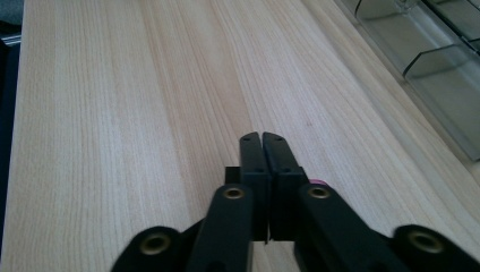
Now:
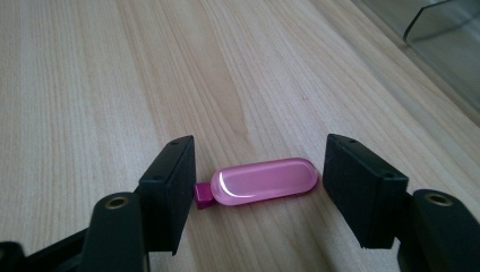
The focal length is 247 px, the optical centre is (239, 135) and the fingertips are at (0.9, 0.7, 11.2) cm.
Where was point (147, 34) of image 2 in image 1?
[170, 51]
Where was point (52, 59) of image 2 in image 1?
[83, 68]
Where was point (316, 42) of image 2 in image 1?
[323, 71]
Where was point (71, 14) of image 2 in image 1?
[101, 25]
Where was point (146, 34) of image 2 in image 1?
[169, 51]
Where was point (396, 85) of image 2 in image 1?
[392, 118]
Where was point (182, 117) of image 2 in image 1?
[198, 133]
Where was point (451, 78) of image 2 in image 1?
[441, 116]
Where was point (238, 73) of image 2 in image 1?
[250, 95]
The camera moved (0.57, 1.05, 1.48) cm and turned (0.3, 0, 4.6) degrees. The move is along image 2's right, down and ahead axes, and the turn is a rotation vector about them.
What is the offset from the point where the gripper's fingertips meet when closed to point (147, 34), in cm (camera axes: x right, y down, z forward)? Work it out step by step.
In image 1: (170, 51)
Lens distortion: small
With the camera's turn undone = (170, 51) rotated by (-0.3, 0, -4.6) degrees = (164, 58)
Shift in y = 58 − 34 = 24 px
Pixels from centre = 58 − 135 = -77 px
Depth = (focal length × move down − pixels from centre × move ahead) ÷ shift = (247 × 1.05 − (-77) × 1.48) ÷ 24 = (259.35 − (-113.96)) ÷ 24 = 373.31 ÷ 24 = 15.6 cm
Right of the camera = (x − centre x) × depth ÷ focal length = (147 − 239) × 15.6 ÷ 247 = -5.8 cm
Down from the camera = (y − centre y) × depth ÷ focal length = (34 − 135) × 15.6 ÷ 247 = -6.4 cm
Offset = (right, down, depth) − fingertips = (-5.8, -6.4, 15.6) − (0.9, 0.7, 11.2) = (-6.7, -7.1, 4.4) cm
Between the fingers? no
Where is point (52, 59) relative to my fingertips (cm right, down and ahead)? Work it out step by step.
In image 1: (83, 68)
Lens distortion: small
With the camera's turn undone = (83, 68) rotated by (-0.3, 0, -4.6) degrees = (78, 82)
Shift in x = 78 − 52 = 26 px
Pixels from centre = 78 − 239 = -161 px
Depth = (focal length × move right − pixels from centre × move ahead) ÷ shift = (247 × 0.57 − (-161) × 1.48) ÷ 26 = (140.79 − (-238.28)) ÷ 26 = 379.07 ÷ 26 = 14.6 cm
Right of the camera ≈ -11.2 cm
Down from the camera ≈ -4.6 cm
Offset = (right, down, depth) − fingertips = (-11.2, -4.6, 14.6) − (0.9, 0.7, 11.2) = (-12.1, -5.3, 3.4) cm
Between the fingers? no
